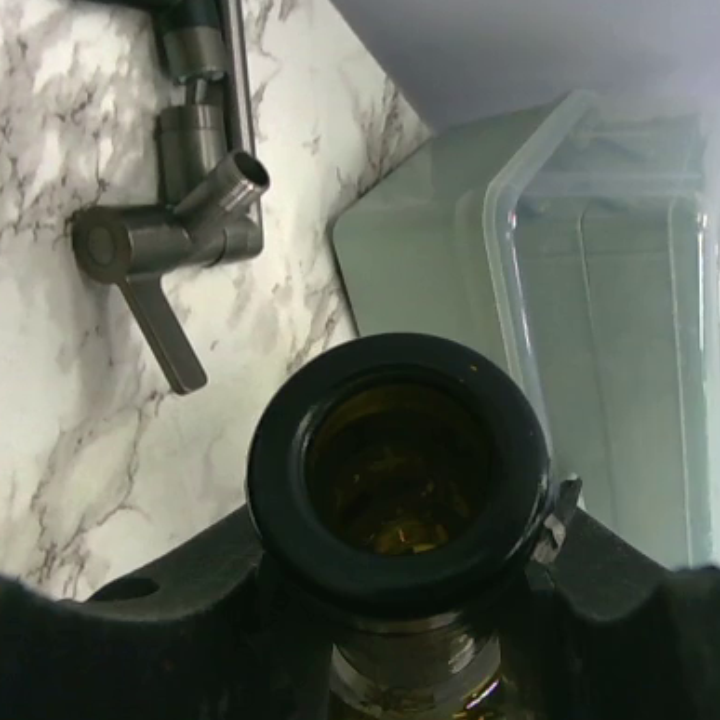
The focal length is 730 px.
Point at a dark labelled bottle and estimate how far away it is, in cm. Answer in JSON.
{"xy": [346, 458], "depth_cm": 8.6}
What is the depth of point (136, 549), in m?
0.310
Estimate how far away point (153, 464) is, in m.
0.317
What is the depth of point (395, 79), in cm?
50.1
